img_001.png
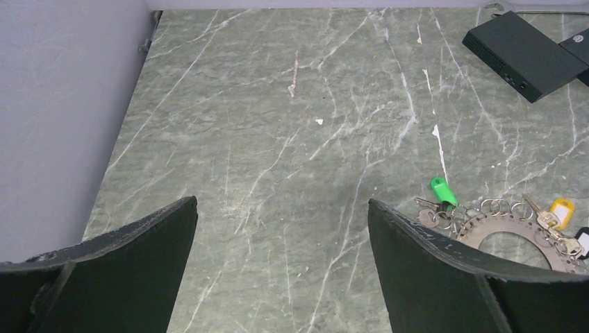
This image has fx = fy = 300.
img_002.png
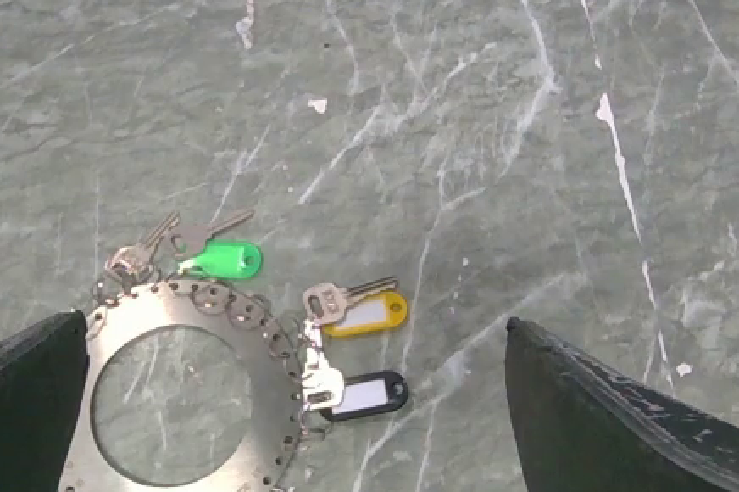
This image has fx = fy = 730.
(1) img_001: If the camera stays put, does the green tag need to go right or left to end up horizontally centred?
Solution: left
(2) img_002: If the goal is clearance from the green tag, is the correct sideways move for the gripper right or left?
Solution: right
